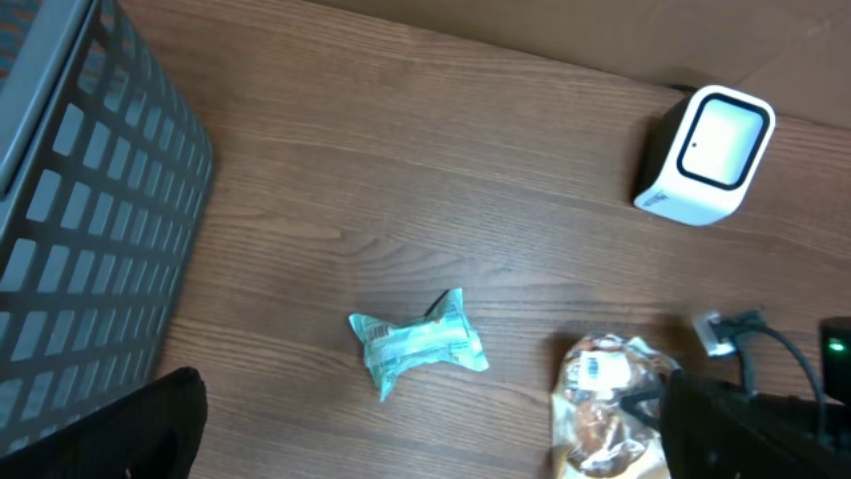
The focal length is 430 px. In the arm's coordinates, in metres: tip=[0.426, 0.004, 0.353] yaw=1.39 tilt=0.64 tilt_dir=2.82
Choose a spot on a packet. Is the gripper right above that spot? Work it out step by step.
Packet: at (435, 338)
Spot straight below the gripper: (391, 335)
Error right in the image: about 0.041 m
Error up in the image: about -0.003 m
Image right, in the arm's axes = (cos(yaw), sin(yaw)) = (cos(1.39), sin(1.39)) = (0.180, 0.984)
Image up, in the arm's axes = (-sin(yaw), cos(yaw)) = (-0.984, 0.180)
Move = error right * image right + error up * image up = 0.041 * (0.180, 0.984) + (-0.003) * (-0.984, 0.180) = (0.010, 0.040) m
Goal = tip + move = (0.426, 0.004) + (0.010, 0.040) = (0.436, 0.044) m
Distance to move = sqrt(0.010^2 + 0.040^2) = 0.041 m
Lined up (within 0.02 m)? 0.041 >= 0.02, so no
